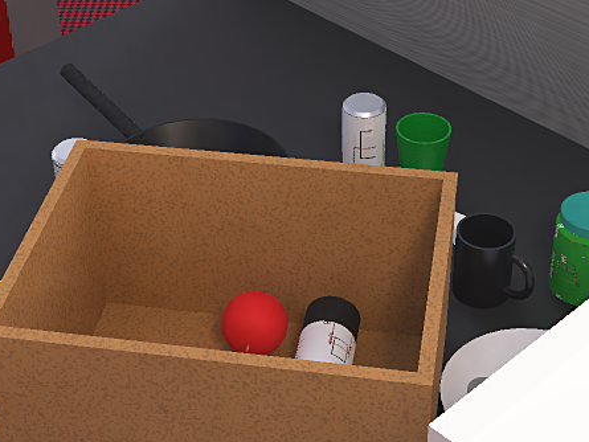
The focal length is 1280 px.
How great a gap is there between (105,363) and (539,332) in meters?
0.52

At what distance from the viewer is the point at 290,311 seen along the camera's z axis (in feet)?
4.70

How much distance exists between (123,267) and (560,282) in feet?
1.61

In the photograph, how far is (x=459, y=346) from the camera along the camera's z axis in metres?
1.41

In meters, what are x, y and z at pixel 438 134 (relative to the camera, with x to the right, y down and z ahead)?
(0.182, -0.110, 1.622)

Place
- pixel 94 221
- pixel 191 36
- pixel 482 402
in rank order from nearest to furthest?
pixel 482 402 → pixel 94 221 → pixel 191 36

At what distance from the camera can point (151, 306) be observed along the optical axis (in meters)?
1.46

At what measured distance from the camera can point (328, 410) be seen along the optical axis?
1102mm

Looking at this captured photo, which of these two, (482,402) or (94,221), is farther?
(94,221)

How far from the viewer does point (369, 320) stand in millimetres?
1420

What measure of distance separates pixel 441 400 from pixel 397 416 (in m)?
0.27

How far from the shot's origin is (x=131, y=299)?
1.46 metres

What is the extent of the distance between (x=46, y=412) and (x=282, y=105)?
2.434 ft

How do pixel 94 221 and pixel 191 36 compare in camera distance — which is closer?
pixel 94 221

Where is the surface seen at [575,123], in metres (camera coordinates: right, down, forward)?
(0.373, -0.129, 1.707)

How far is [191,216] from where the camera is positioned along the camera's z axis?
137.1 centimetres

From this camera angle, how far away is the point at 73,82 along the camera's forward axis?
1.73m
